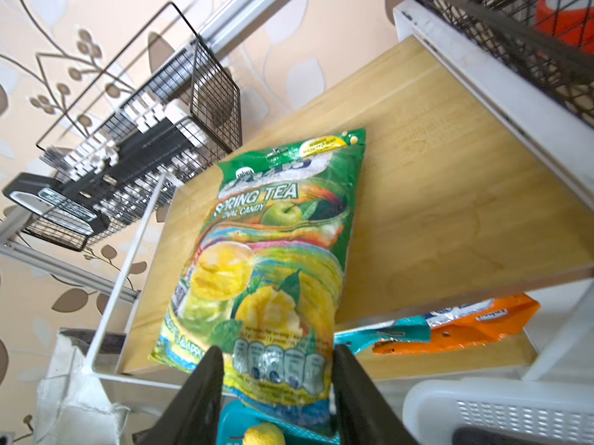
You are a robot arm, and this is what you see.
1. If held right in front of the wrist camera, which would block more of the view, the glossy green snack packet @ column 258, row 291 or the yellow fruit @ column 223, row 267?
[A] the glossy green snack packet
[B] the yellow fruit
[A] the glossy green snack packet
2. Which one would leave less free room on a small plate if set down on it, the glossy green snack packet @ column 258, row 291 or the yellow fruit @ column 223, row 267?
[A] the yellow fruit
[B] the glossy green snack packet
[B] the glossy green snack packet
